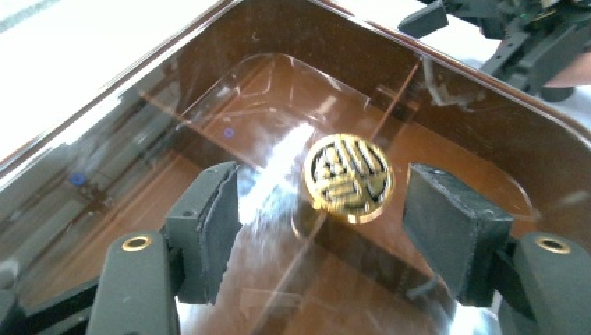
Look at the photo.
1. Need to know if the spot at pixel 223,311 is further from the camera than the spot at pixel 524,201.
No.
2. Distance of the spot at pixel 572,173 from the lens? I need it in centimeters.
Approximately 18.0 centimetres.
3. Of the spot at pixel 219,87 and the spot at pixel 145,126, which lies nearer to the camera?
The spot at pixel 145,126.
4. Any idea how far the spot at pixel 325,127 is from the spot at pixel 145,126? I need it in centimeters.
Approximately 12.4 centimetres.
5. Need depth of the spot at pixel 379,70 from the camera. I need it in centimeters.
Approximately 22.4 centimetres.
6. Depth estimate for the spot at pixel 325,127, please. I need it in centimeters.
Approximately 22.9 centimetres.
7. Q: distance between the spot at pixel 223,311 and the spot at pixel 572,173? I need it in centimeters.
Approximately 22.0 centimetres.
